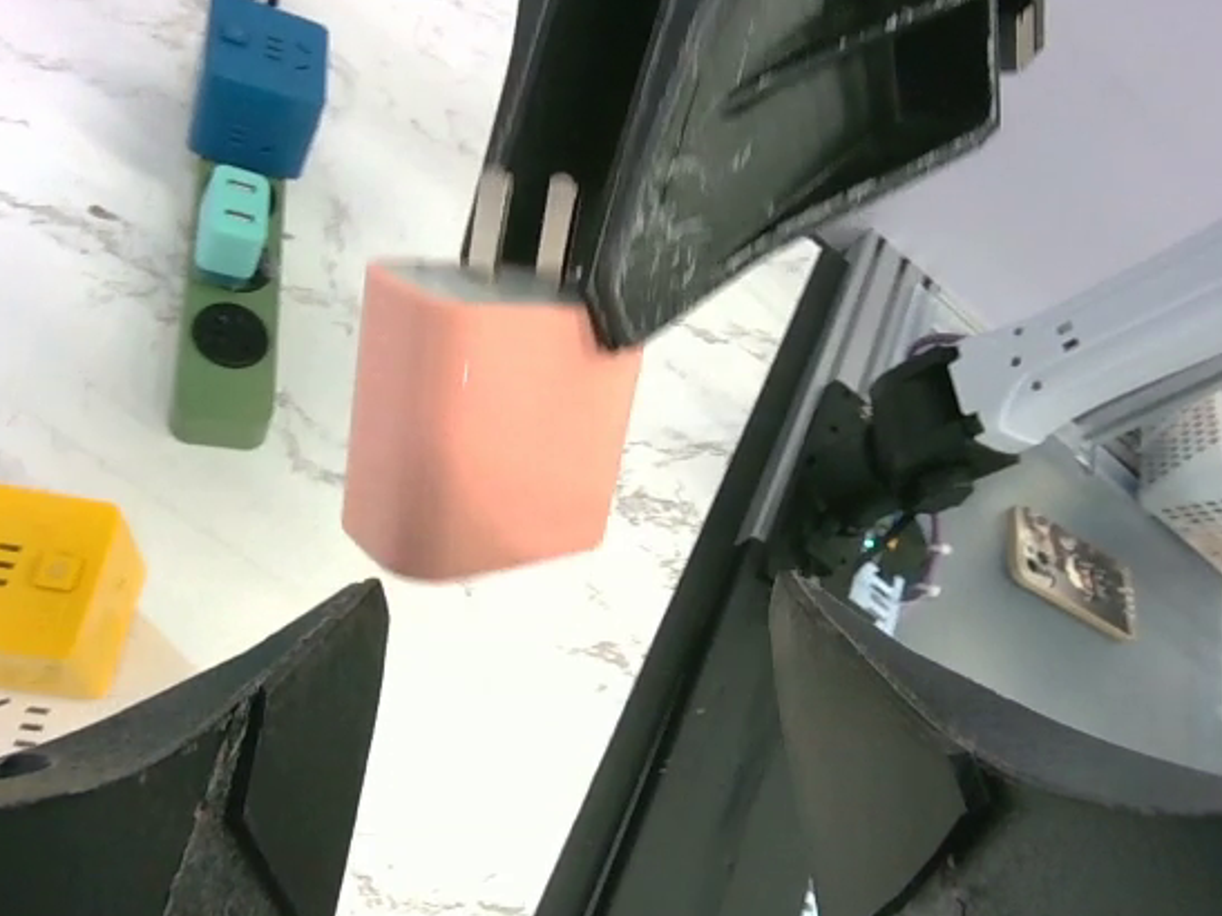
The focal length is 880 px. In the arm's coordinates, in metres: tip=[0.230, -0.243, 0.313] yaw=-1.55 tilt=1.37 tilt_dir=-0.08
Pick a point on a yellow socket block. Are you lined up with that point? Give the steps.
Yellow socket block: pixel (18, 590)
Going straight down, the gripper lands at: (574, 592)
Offset right in the image ≈ -0.111 m
Offset up in the image ≈ 0.050 m
Image right, in the arm's axes = (cos(yaw), sin(yaw)) = (cos(-1.55), sin(-1.55)) = (0.021, -1.000)
Image up, in the arm's axes = (-sin(yaw), cos(yaw)) = (1.000, 0.021)
Move = offset right × image right + offset up × image up = -0.111 × (0.021, -1.000) + 0.050 × (1.000, 0.021) = (0.048, 0.112) m
Target = tip + move = (0.230, -0.243) + (0.048, 0.112) = (0.278, -0.131) m
Distance to move = √(0.048² + 0.112²) = 0.122 m
Lined up (within 0.02 m)? 0.122 ≥ 0.02, so no
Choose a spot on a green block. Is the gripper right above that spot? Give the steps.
Green block: pixel (226, 358)
Going straight down, the gripper lands at: (574, 592)
Offset right in the image ≈ -0.064 m
Offset up in the image ≈ 0.198 m
Image right, in the arm's axes = (cos(yaw), sin(yaw)) = (cos(-1.55), sin(-1.55)) = (0.021, -1.000)
Image up, in the arm's axes = (-sin(yaw), cos(yaw)) = (1.000, 0.021)
Move = offset right × image right + offset up × image up = -0.064 × (0.021, -1.000) + 0.198 × (1.000, 0.021) = (0.197, 0.068) m
Target = tip + move = (0.230, -0.243) + (0.197, 0.068) = (0.427, -0.175) m
Distance to move = √(0.197² + 0.068²) = 0.208 m
Lined up (within 0.02 m)? 0.208 ≥ 0.02, so no
